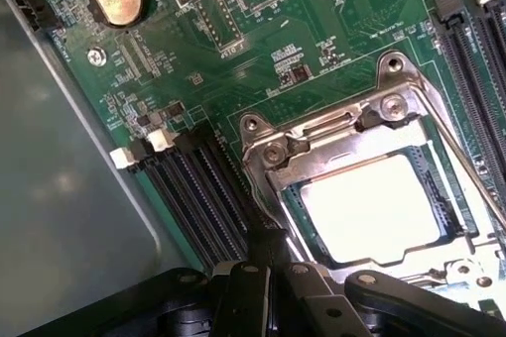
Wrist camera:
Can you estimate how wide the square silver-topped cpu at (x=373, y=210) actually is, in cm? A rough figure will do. 4 centimetres
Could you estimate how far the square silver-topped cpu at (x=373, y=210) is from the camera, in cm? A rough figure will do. 14 centimetres
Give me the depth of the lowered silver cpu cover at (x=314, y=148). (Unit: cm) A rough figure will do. 14 centimetres
